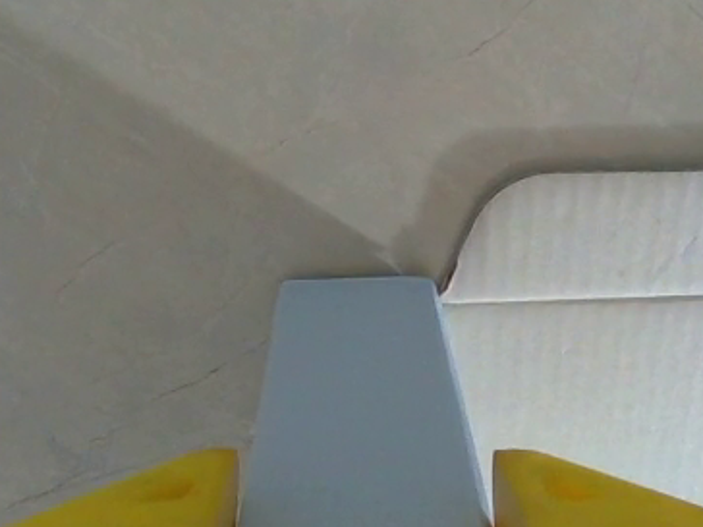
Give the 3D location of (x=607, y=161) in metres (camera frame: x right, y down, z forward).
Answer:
(0.049, -0.020, 0.145)

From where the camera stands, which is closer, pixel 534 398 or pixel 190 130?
pixel 190 130

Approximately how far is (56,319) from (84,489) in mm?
44

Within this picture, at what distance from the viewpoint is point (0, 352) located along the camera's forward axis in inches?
6.27

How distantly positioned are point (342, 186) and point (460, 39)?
0.04 m

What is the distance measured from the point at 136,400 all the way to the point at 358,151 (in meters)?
0.07

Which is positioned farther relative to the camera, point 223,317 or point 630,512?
point 223,317

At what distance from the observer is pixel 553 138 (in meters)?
0.14

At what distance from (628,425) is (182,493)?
121 millimetres

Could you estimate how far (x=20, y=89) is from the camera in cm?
13.6

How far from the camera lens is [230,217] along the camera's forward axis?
0.484 feet

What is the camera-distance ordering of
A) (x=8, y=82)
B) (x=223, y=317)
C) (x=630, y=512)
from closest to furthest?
1. (x=630, y=512)
2. (x=8, y=82)
3. (x=223, y=317)

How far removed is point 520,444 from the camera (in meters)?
0.17

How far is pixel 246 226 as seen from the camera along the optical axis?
5.84 inches

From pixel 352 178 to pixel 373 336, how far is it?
0.03m

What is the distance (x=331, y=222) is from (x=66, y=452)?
0.08m

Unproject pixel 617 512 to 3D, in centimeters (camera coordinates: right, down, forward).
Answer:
(2.6, 2.4, 7.4)

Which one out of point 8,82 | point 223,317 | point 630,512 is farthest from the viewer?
point 223,317

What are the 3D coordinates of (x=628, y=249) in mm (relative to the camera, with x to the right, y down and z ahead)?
(56, -3, 152)

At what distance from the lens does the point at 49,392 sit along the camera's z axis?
6.45 inches

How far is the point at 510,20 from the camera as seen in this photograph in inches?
5.21

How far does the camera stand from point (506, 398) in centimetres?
16.7
